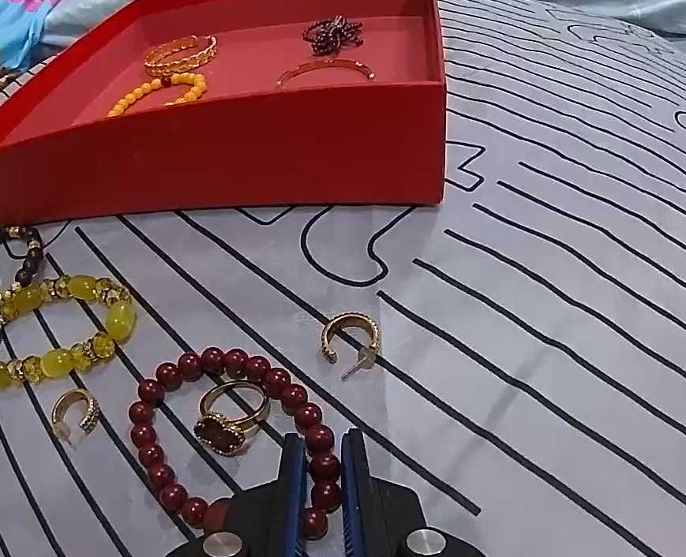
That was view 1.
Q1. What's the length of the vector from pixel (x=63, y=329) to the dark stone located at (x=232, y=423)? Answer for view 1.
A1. Straight line: 8.8 centimetres.

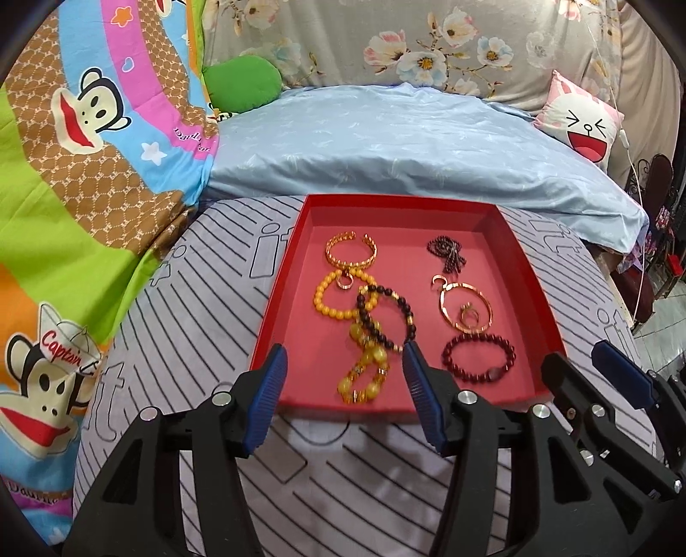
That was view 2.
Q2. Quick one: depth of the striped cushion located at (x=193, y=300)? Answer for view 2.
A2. Maybe 26.9 centimetres.

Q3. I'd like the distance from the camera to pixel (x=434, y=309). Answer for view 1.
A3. About 15.3 centimetres.

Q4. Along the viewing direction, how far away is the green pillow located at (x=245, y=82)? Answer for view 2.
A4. Approximately 75.9 centimetres.

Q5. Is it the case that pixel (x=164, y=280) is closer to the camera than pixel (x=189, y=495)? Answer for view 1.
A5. no

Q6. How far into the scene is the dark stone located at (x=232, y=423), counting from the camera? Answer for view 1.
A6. About 13.2 centimetres from the camera.

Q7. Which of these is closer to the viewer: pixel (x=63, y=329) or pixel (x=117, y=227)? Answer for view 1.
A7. The nearer one is pixel (x=63, y=329).

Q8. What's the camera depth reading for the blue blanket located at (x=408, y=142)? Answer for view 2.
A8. Close to 47.5 centimetres.

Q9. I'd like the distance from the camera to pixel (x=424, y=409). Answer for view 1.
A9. Close to 13.1 centimetres.

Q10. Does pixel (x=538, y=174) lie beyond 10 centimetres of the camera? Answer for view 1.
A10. yes

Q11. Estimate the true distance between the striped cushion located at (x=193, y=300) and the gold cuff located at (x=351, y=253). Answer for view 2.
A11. The distance is about 19.4 centimetres.

